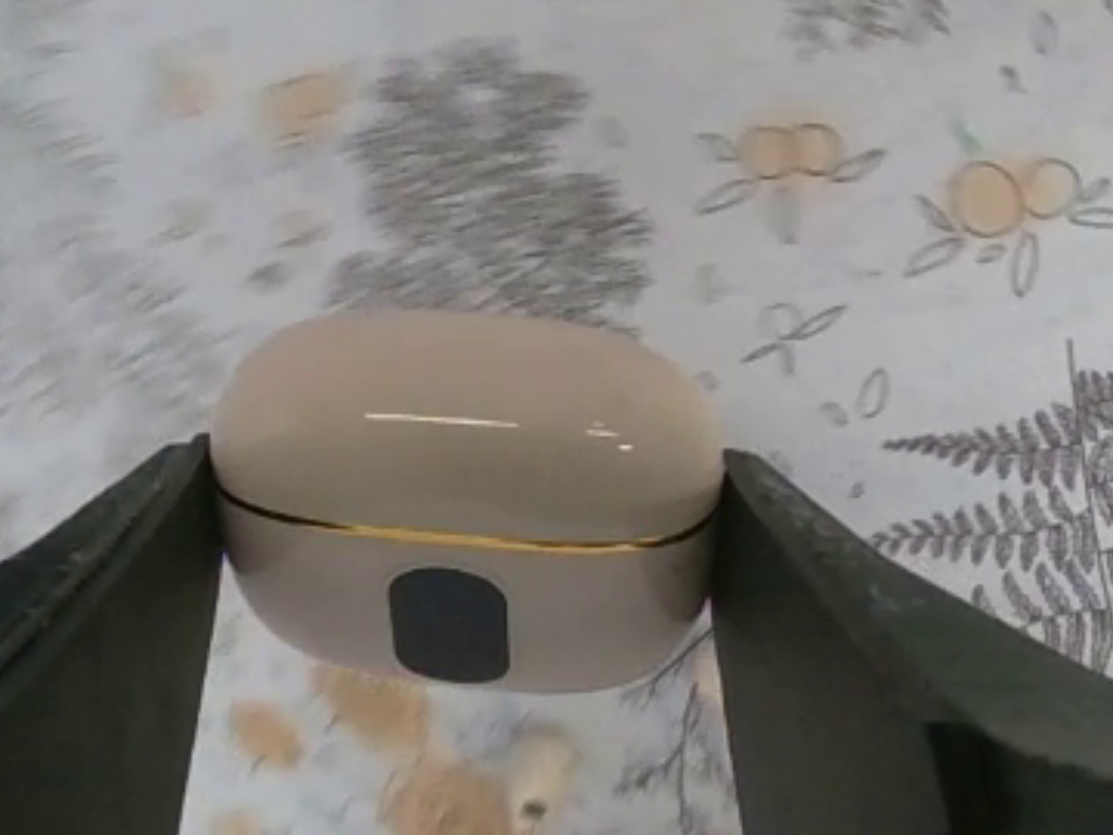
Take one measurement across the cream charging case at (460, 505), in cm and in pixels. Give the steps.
Actual size ≈ 4.0 cm
Endpoints: (441, 682), (482, 316)
Apparent size = √((482 - 441)² + (682 - 316)²) = 368 px
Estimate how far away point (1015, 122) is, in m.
0.215
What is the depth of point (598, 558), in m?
0.128
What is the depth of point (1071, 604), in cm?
24.2
